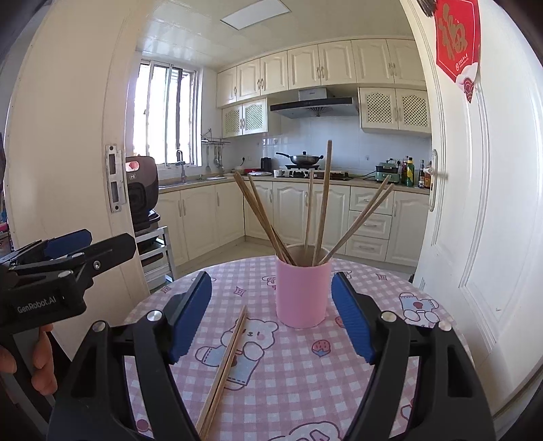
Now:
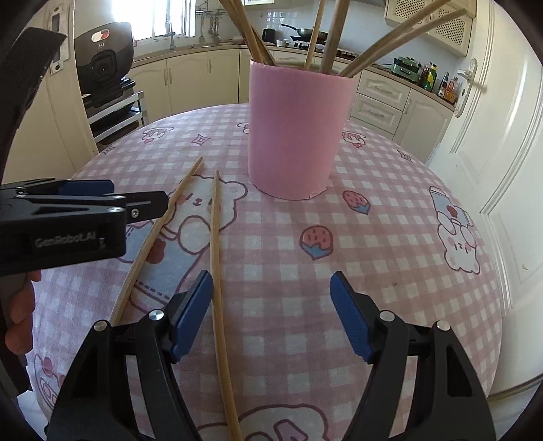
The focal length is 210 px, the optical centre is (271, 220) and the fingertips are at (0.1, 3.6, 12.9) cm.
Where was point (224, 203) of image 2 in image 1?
[266, 333]
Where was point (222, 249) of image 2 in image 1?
[270, 357]
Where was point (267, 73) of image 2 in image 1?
[286, 268]
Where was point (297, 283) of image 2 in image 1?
[312, 368]
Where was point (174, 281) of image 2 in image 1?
[246, 374]
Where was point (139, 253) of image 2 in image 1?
[222, 361]
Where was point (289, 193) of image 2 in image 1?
[303, 325]
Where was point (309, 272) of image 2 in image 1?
[318, 362]
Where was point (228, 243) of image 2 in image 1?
[273, 354]
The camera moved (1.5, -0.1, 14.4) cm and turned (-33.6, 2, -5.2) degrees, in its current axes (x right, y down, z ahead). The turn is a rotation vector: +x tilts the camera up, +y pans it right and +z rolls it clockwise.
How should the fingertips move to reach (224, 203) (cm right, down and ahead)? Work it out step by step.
Same point in image 1: (266, 333)
Lens distortion: noticeable, but triangulation still works here
Without the rotation = (266, 333) rotated by (33.6, -2, 5.2) degrees = (256, 200)
Shift in x = 256 - 224 = 32 px
Pixels from centre = 256 - 271 = -15 px
Depth = (focal length * move right - pixels from centre * move ahead) / shift = (210 * 1.5 - (-15) * 14.4) / 32 = (315 - (-216)) / 32 = 531 / 32 = 16.6 cm
Right of the camera = (x - centre x) * depth / focal length = (224 - 271) * 16.6 / 210 = -3.7 cm
Down from the camera = (y - centre y) * depth / focal length = (203 - 220) * 16.6 / 210 = -1.3 cm
Offset = (right, down, depth) - fingertips = (-3.7, -1.3, 16.6) - (0.1, 3.6, 12.9) = (-3.8, -4.9, 3.7) cm
Between the fingers? no
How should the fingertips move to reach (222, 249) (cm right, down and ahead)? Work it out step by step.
Same point in image 1: (270, 357)
Lens distortion: noticeable, but triangulation still works here
Without the rotation = (270, 357) rotated by (33.6, -2, 5.2) degrees = (258, 218)
Shift in x = 258 - 222 = 36 px
Pixels from centre = 258 - 271 = -13 px
Depth = (focal length * move right - pixels from centre * move ahead) / shift = (210 * 1.5 - (-13) * 14.4) / 36 = (315 - (-187.2)) / 36 = 502.2 / 36 = 13.9 cm
Right of the camera = (x - centre x) * depth / focal length = (222 - 271) * 13.9 / 210 = -3.2 cm
Down from the camera = (y - centre y) * depth / focal length = (249 - 220) * 13.9 / 210 = 1.9 cm
Offset = (right, down, depth) - fingertips = (-3.2, 1.9, 13.9) - (0.1, 3.6, 12.9) = (-3.3, -1.7, 1.0) cm
Between the fingers? maybe
